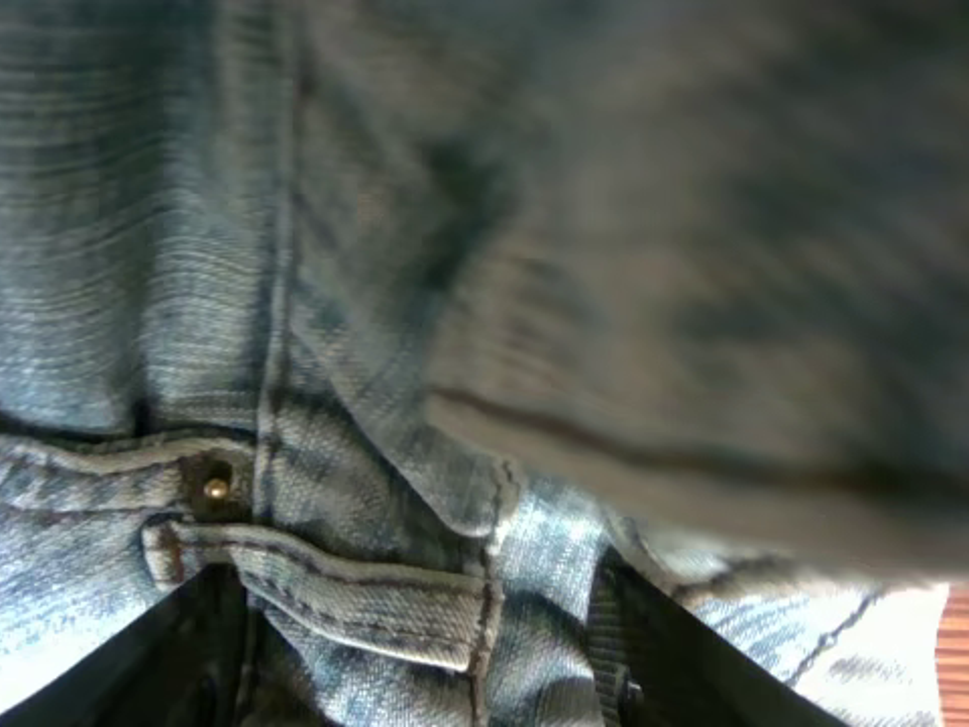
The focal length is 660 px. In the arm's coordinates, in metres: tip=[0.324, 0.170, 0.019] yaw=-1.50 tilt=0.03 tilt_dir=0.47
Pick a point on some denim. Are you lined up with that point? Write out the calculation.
Denim: at (348, 249)
Going straight down, the gripper lands at: (415, 580)
Gap right in the image ≈ -0.011 m
Gap up in the image ≈ 0.047 m
Image right, in the arm's axes = (cos(yaw), sin(yaw)) = (cos(-1.50), sin(-1.50)) = (0.071, -0.997)
Image up, in the arm's axes = (-sin(yaw), cos(yaw)) = (0.997, 0.071)
Move = gap right × image right + gap up × image up = -0.011 × (0.071, -0.997) + 0.047 × (0.997, 0.071) = (0.046, 0.014) m
New position = tip + move = (0.324, 0.170) + (0.046, 0.014) = (0.370, 0.184) m
Length of the move = √(0.046² + 0.014²) = 0.048 m
Lined up (within 0.02 m)? 0.048 ≥ 0.02, so no
